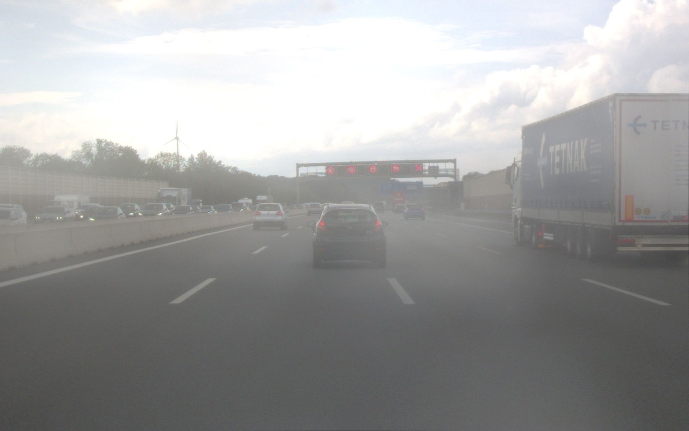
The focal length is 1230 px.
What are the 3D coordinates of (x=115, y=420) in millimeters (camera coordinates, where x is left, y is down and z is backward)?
(1569, 1441, -8510)

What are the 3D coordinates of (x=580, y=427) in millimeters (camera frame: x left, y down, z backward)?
(-1601, 1449, -8276)

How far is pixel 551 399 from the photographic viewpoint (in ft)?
31.0

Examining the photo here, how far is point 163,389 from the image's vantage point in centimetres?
996

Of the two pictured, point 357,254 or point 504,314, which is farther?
point 357,254

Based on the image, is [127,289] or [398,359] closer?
[398,359]

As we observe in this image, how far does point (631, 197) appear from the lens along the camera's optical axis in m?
27.2

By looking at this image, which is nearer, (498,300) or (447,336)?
(447,336)

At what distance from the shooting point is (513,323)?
15302 millimetres

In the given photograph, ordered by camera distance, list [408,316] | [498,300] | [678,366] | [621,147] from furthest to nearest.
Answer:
[621,147] > [498,300] > [408,316] > [678,366]

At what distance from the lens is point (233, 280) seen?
23.4 metres

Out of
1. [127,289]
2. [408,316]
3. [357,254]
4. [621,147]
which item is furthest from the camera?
[621,147]

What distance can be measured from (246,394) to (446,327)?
216 inches

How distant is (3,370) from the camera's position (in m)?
11.1

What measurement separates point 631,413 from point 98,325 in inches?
321

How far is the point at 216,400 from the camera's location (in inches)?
368

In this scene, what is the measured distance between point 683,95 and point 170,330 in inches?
639

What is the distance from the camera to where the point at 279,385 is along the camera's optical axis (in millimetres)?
10061

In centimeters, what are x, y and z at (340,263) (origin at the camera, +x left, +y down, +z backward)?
(3, 111, -2665)

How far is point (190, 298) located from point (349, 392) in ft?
31.6

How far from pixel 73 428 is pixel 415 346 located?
211 inches

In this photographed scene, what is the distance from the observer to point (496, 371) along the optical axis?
1098 cm

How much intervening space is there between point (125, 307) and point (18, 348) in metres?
4.94
